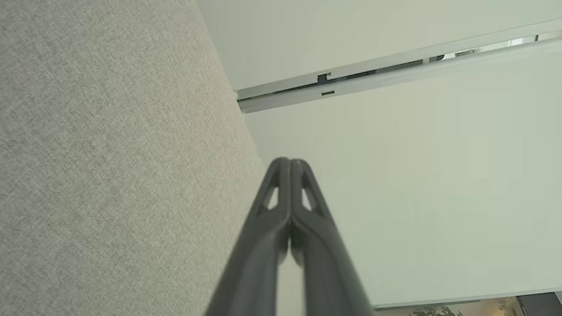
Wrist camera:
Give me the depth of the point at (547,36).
The depth is 736 mm.

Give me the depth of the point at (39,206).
The depth is 166 mm.

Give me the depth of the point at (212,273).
The depth is 321 mm.

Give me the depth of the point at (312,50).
The depth is 796 mm.

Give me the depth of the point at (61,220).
The depth is 177 mm.

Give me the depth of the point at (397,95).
The depth is 848 mm.

